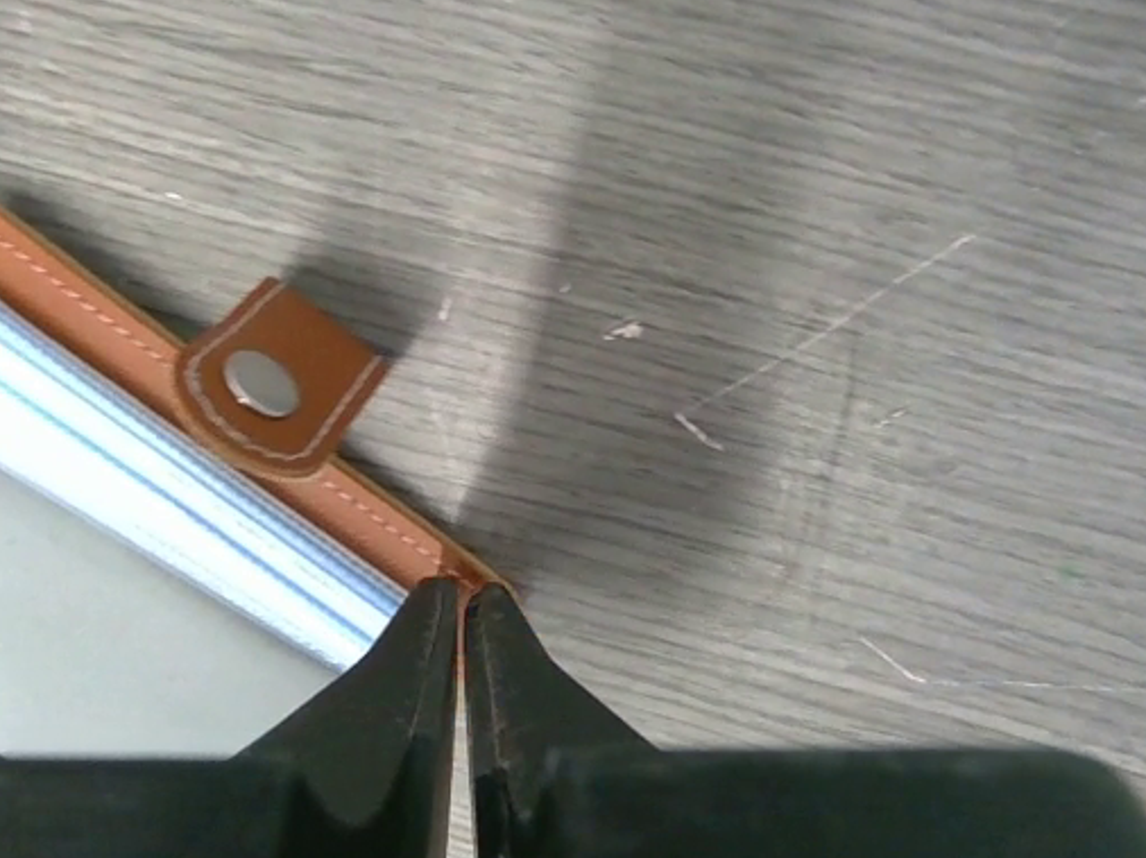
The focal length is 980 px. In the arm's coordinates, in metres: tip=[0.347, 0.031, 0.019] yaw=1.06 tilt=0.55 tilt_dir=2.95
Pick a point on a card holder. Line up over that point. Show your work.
Card holder: pixel (284, 447)
Spot straight below the gripper: (467, 576)
Offset right in the image ≈ -0.020 m
Offset up in the image ≈ 0.028 m
Image right, in the arm's axes = (cos(yaw), sin(yaw)) = (cos(1.06), sin(1.06)) = (0.489, 0.872)
Image up, in the arm's axes = (-sin(yaw), cos(yaw)) = (-0.872, 0.489)
Move = offset right * image right + offset up * image up = -0.020 * (0.489, 0.872) + 0.028 * (-0.872, 0.489) = (-0.034, -0.004) m
Target = tip + move = (0.347, 0.031) + (-0.034, -0.004) = (0.313, 0.027) m
Distance to move = sqrt((-0.034)^2 + (-0.004)^2) = 0.034 m
Lined up already (within 0.02 m)? 0.034 >= 0.02, so no
